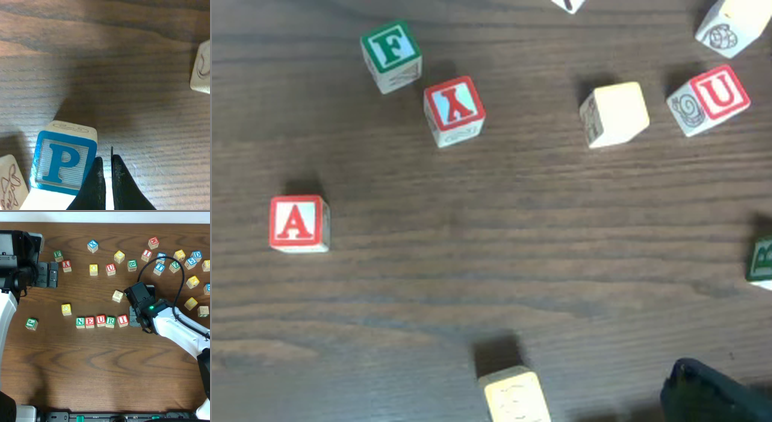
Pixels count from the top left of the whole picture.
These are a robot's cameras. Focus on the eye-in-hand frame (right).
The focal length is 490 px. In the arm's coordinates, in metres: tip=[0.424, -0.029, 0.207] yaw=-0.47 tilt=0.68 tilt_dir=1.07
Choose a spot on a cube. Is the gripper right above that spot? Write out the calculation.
Cube: at (299, 223)
Going straight down, the gripper lands at: (410, 344)
Offset right in the picture ≈ -0.065 m
Offset up in the picture ≈ 0.069 m
Picture right, in the arm's axes = (cos(yaw), sin(yaw)) = (cos(-0.47), sin(-0.47)) = (0.892, -0.453)
Picture up, in the arm's axes = (-sin(yaw), cos(yaw)) = (0.453, 0.892)
Move = offset right × picture right + offset up × picture up = -0.065 × (0.892, -0.453) + 0.069 × (0.453, 0.892) = (-0.027, 0.091) m
Target = tip + move = (0.424, -0.029) + (-0.027, 0.091) = (0.397, 0.062) m
Distance to move = √((-0.027)² + 0.091²) = 0.095 m
Lined up (within 0.02 m)? 0.095 ≥ 0.02, so no
